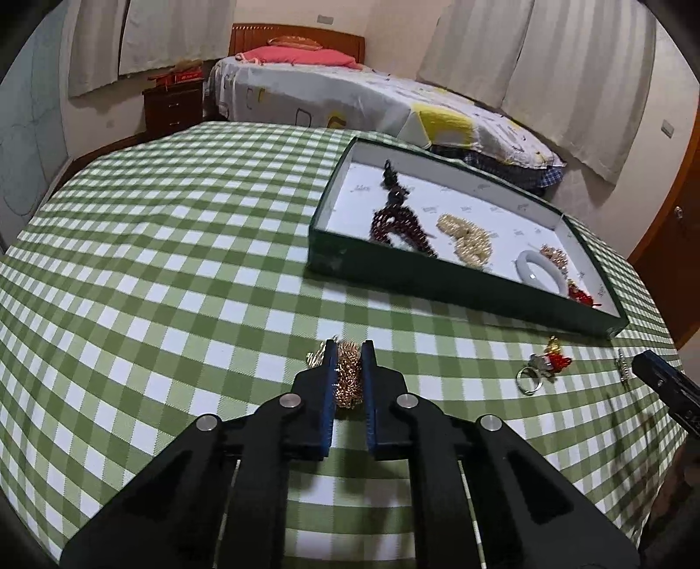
| the point at 530,273 depth value | 213 millimeters |
| the point at 433,82 depth value | 1590 millimeters |
| the point at 343,327 depth value | 154 millimeters |
| the point at 162,260 depth value | 160 millimeters |
